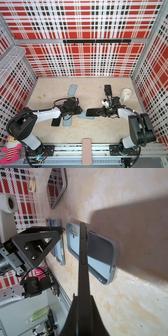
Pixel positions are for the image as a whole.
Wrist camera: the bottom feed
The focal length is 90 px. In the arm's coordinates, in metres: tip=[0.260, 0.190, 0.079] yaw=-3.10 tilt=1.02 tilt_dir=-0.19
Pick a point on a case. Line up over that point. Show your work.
Case: pixel (99, 258)
Spot straight below the gripper: (124, 281)
Error right in the image ≈ -0.043 m
Error up in the image ≈ 0.021 m
Image right, in the arm's axes = (cos(yaw), sin(yaw)) = (cos(-3.10), sin(-3.10)) = (-0.999, -0.042)
Image up, in the arm's axes = (-sin(yaw), cos(yaw)) = (0.042, -0.999)
Move = error right · image right + error up · image up = -0.043 · (-0.999, -0.042) + 0.021 · (0.042, -0.999) = (0.044, -0.019) m
New position = tip + move = (0.260, 0.190) + (0.044, -0.019) = (0.304, 0.171) m
Length of the move = √(0.044² + (-0.019)²) = 0.048 m
Lined up already (within 0.02 m)? 0.048 ≥ 0.02, so no
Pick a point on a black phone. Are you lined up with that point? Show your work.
Black phone: pixel (83, 255)
Spot straight below the gripper: (124, 281)
Error right in the image ≈ -0.006 m
Error up in the image ≈ 0.045 m
Image right, in the arm's axes = (cos(yaw), sin(yaw)) = (cos(-3.10), sin(-3.10)) = (-0.999, -0.042)
Image up, in the arm's axes = (-sin(yaw), cos(yaw)) = (0.042, -0.999)
Move = error right · image right + error up · image up = -0.006 · (-0.999, -0.042) + 0.045 · (0.042, -0.999) = (0.008, -0.045) m
New position = tip + move = (0.260, 0.190) + (0.008, -0.045) = (0.268, 0.145) m
Length of the move = √(0.008² + (-0.045)²) = 0.046 m
Lined up (within 0.02 m)? 0.046 ≥ 0.02, so no
